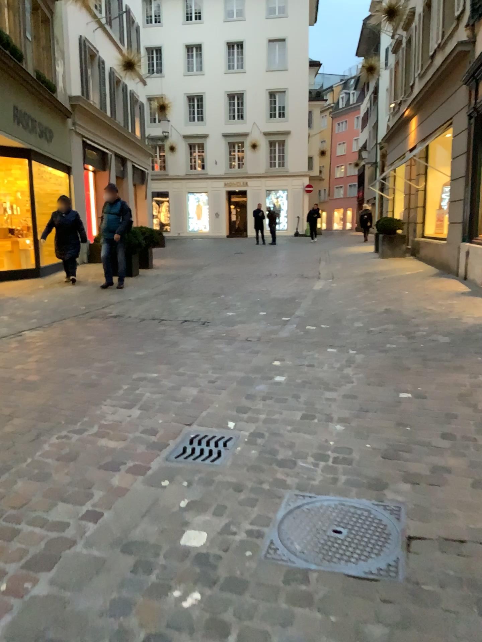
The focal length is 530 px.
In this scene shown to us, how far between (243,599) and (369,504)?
76cm

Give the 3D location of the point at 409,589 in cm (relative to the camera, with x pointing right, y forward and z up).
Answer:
(54, 172, -89)

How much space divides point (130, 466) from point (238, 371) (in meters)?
1.57

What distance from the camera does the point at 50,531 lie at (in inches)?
82.7

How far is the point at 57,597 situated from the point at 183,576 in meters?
0.41

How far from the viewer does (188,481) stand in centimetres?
248

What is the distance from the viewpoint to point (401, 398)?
3.45 metres

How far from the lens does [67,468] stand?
2.58m

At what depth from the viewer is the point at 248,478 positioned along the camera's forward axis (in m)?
2.49

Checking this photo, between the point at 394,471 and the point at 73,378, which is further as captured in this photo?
the point at 73,378

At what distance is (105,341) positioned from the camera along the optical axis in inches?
195

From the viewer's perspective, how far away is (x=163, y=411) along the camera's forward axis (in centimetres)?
330

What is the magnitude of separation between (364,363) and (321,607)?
272 centimetres

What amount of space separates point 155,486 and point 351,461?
952mm

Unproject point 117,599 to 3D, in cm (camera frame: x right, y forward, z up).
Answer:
(-40, 173, -93)

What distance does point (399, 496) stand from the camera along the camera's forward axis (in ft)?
7.48

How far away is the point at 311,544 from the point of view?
1.98 metres

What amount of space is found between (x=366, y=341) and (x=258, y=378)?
1436mm

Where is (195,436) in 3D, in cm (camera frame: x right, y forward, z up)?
(-24, 296, -68)
